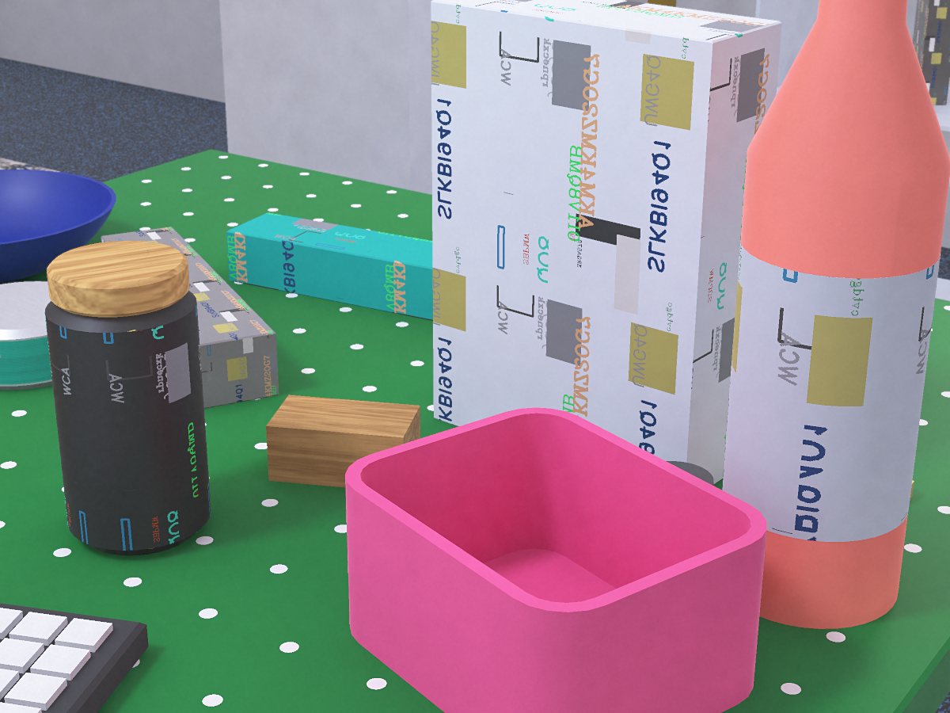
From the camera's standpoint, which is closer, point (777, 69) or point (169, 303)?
point (169, 303)

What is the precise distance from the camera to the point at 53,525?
0.707 m

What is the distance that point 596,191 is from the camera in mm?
705

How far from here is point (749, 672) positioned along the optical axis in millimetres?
582

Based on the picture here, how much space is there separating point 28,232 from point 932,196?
0.697m

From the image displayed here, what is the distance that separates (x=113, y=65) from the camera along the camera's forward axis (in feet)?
16.373

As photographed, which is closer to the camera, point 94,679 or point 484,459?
point 94,679

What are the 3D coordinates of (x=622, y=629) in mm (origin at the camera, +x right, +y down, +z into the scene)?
(50, 92, 527)

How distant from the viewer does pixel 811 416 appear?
1.958 feet

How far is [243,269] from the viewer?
1.001 meters

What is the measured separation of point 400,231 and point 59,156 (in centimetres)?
326.0

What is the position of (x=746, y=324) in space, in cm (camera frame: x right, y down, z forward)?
(10.6, -1.2, 60.8)

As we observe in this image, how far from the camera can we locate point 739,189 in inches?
27.32

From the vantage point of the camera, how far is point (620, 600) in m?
0.521

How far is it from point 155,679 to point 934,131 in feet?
1.170

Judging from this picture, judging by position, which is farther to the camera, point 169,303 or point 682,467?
point 682,467

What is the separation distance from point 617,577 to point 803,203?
0.179 meters
